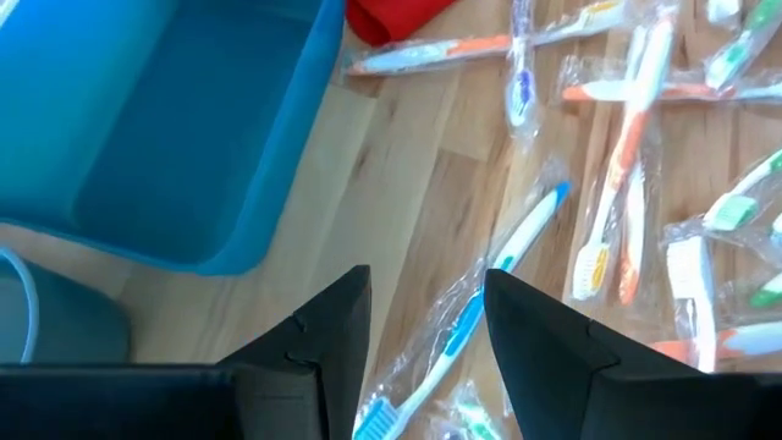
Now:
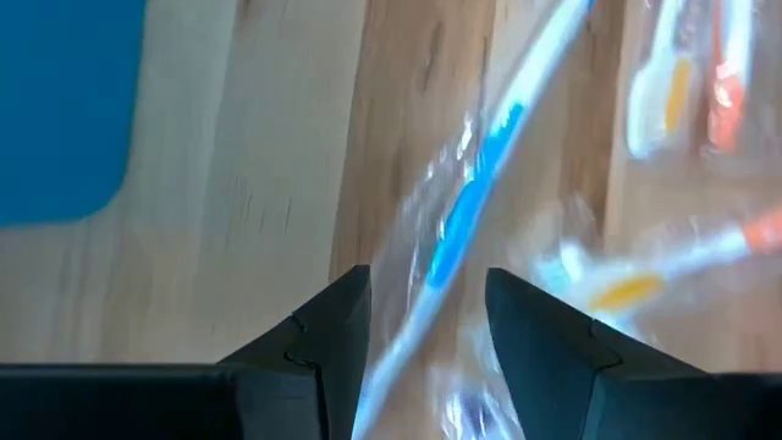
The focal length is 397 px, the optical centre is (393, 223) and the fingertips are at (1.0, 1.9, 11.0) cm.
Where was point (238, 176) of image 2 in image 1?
[336, 268]
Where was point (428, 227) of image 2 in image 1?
[447, 320]
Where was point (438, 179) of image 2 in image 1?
[457, 290]
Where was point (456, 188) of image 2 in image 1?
[468, 298]
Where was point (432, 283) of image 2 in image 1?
[446, 353]
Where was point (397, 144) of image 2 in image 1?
[435, 268]
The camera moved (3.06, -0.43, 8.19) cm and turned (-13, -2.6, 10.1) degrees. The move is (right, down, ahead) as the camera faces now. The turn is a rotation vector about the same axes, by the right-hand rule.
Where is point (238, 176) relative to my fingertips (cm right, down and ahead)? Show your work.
In image 1: (336, 268)
Lens distortion: small
Without the rotation = (336, 268) rotated by (13, 2.6, -10.1) degrees = (355, 186)
Parallax in x = 355 - 238 = 117 px
Pixels from centre = 355 - 393 = -38 px
Depth = (focal length * move right - pixels from centre * move ahead) / parallax = (397 * 3.06 - (-38) * 8.19) / 117 = (1214.82 - (-311.22)) / 117 = 1526.04 / 117 = 13.0 cm
Right of the camera = (x - centre x) * depth / focal length = (238 - 393) * 13.0 / 397 = -5.1 cm
Down from the camera = (y - centre y) * depth / focal length = (176 - 223) * 13.0 / 397 = -1.5 cm
From the fingertips = (right, down, depth) - fingertips = (-5.1, -1.5, 13.0) - (1.0, 1.9, 11.0) = (-6.1, -3.4, 2.0) cm
Between the fingers? no
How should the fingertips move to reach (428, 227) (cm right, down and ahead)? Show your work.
In image 1: (447, 320)
Lens distortion: small
Without the rotation = (447, 320) rotated by (13, 2.6, -10.1) degrees = (472, 217)
Parallax in x = 472 - 428 = 44 px
Pixels from centre = 472 - 393 = 79 px
Depth = (focal length * move right - pixels from centre * move ahead) / parallax = (397 * 3.06 - 79 * 8.19) / 44 = (1214.82 - 647.01) / 44 = 567.81 / 44 = 12.9 cm
Right of the camera = (x - centre x) * depth / focal length = (428 - 393) * 12.9 / 397 = 1.1 cm
Down from the camera = (y - centre y) * depth / focal length = (227 - 223) * 12.9 / 397 = 0.1 cm
From the fingertips = (right, down, depth) - fingertips = (1.1, 0.1, 12.9) - (1.0, 1.9, 11.0) = (0.1, -1.8, 1.9) cm
Between the fingers? no
